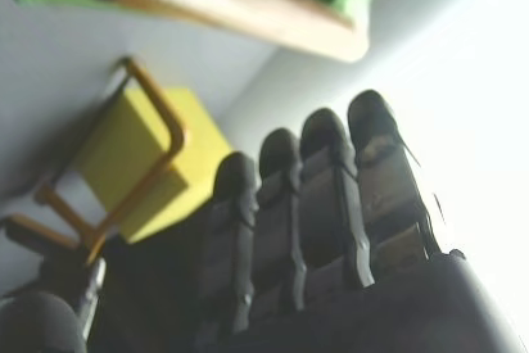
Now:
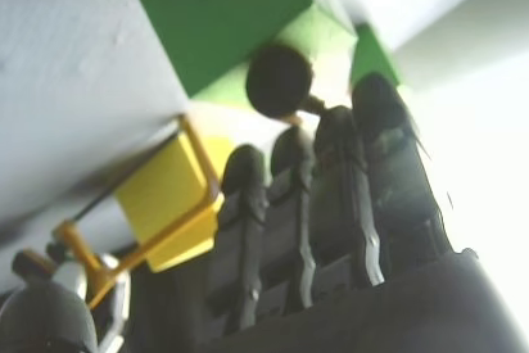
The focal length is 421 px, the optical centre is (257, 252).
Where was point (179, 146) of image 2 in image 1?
[129, 99]
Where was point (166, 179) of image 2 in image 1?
[123, 137]
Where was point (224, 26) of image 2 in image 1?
out of view
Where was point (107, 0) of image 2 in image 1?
out of view
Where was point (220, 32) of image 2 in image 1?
out of view
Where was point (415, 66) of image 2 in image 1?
out of view
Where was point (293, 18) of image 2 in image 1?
out of view
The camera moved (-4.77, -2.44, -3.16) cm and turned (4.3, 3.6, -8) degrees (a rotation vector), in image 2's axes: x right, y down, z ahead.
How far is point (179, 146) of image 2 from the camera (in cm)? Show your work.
In image 1: (129, 99)
Lens distortion: small
Without the rotation = (129, 99) rotated by (-4.3, -3.6, 8) degrees = (124, 113)
Disparity in x = 124 - 179 = -55 px
Pixels from centre = 124 - 257 = -133 px
Depth = (focal length * move right - pixels from centre * move ahead) / disparity = (421 * (-4.77) - (-133) * (-3.16)) / (-55) = (-2008.17 - 420.28) / (-55) = -2428.45 / (-55) = 44.2 cm
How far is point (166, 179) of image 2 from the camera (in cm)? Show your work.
In image 1: (123, 137)
Lens distortion: small
Without the rotation = (123, 137) rotated by (-4.3, -3.6, 8) degrees = (112, 149)
Disparity in x = 112 - 166 = -54 px
Pixels from centre = 112 - 257 = -145 px
Depth = (focal length * move right - pixels from centre * move ahead) / disparity = (421 * (-4.77) - (-145) * (-3.16)) / (-54) = (-2008.17 - 458.2) / (-54) = -2466.37 / (-54) = 45.7 cm
